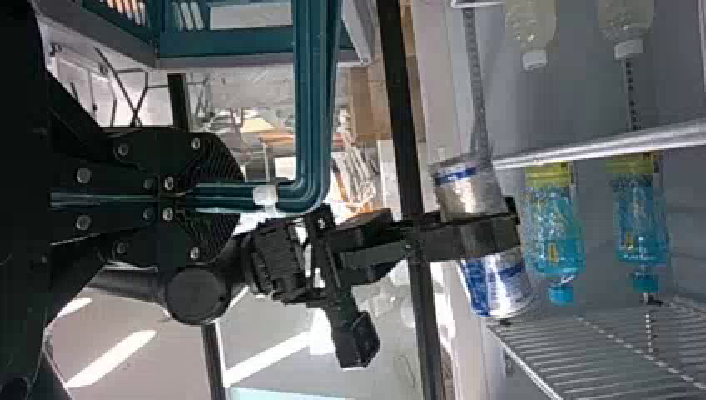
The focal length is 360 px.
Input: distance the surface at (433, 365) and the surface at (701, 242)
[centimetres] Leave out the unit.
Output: 49.6
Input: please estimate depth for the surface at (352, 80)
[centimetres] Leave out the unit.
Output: 75.7
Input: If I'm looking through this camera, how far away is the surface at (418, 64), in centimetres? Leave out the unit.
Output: 67.0
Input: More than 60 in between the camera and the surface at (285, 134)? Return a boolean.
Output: false
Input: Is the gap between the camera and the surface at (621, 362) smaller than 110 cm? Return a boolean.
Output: true
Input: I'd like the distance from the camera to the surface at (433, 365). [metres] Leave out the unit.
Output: 0.652
